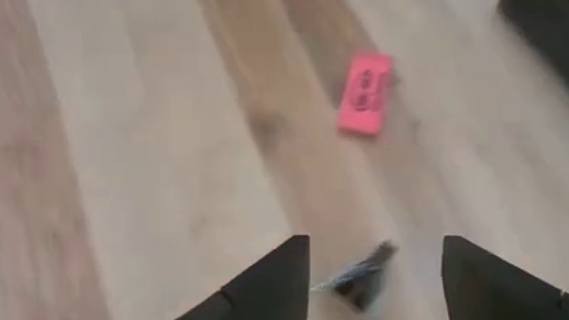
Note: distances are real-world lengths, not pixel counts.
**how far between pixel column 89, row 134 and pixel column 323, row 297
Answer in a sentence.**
distance from pixel column 89, row 134 to pixel column 323, row 297 is roughly 5.7 inches

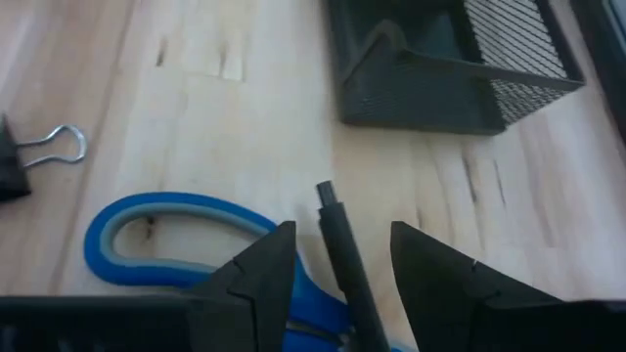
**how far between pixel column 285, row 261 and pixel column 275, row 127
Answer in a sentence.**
distance from pixel column 285, row 261 to pixel column 275, row 127 is roughly 3.1 inches

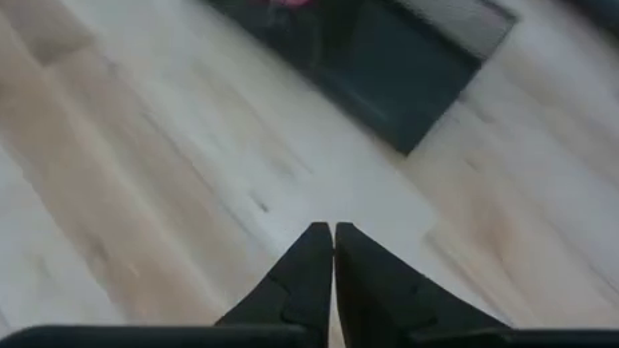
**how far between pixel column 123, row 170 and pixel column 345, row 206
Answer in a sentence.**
distance from pixel column 123, row 170 to pixel column 345, row 206 is roughly 5.2 inches

